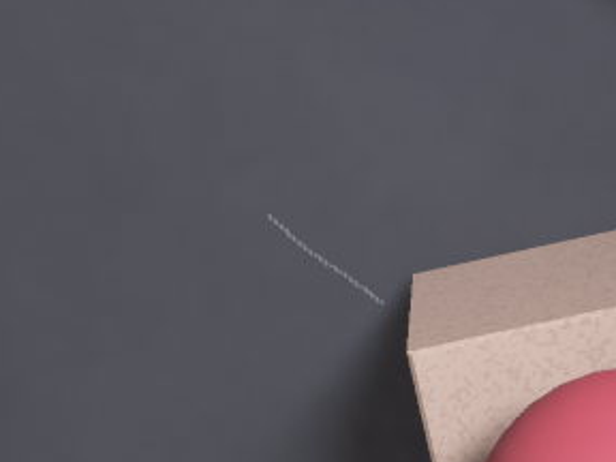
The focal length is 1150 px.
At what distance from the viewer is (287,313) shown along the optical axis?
0.27 metres

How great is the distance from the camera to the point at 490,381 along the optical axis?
19.1 cm

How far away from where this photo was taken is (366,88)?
0.26 metres

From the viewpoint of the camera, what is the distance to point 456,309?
8.49 inches

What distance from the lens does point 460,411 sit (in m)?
0.19
